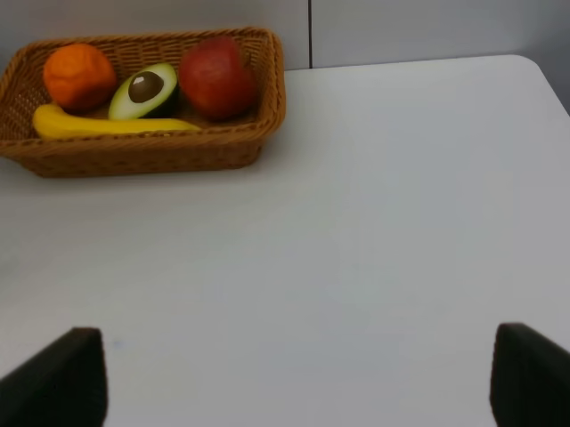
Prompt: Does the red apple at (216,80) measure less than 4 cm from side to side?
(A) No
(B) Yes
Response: A

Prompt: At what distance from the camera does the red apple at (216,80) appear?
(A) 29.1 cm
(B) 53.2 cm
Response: B

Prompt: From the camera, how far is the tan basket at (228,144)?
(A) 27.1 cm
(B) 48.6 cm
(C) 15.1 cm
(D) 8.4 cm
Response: B

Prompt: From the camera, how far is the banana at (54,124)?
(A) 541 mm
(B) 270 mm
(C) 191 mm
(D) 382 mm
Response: A

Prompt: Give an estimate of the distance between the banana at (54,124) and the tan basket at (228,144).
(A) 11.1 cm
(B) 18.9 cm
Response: B

